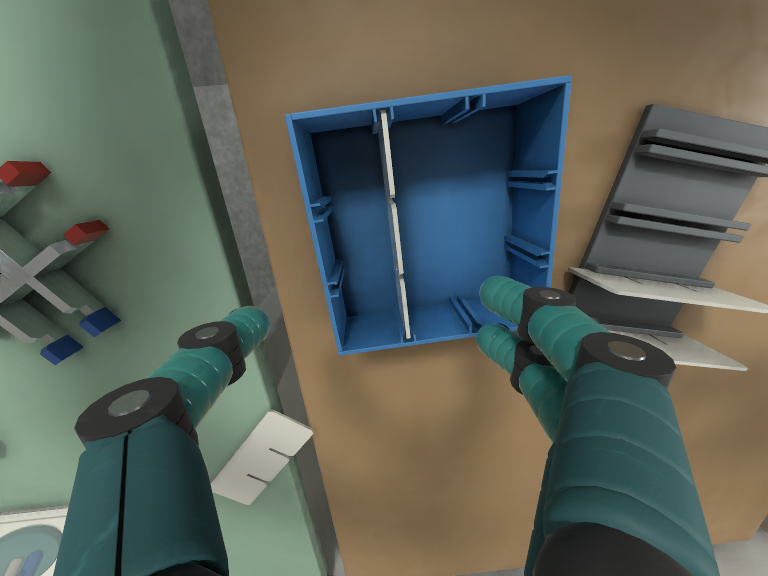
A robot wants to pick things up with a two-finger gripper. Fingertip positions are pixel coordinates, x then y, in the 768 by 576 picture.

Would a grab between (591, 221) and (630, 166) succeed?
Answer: No

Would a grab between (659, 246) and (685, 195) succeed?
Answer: Yes

